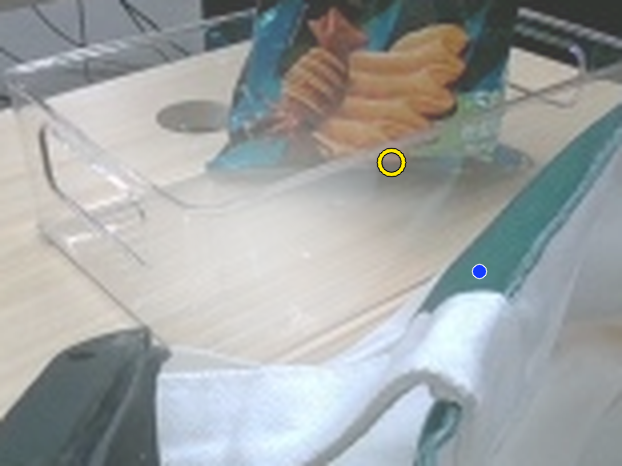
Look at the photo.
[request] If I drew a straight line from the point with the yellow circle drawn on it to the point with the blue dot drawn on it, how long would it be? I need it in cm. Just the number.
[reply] 17.0
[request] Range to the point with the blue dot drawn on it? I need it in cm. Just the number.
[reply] 16.7
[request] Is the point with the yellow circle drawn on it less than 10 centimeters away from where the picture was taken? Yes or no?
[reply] No
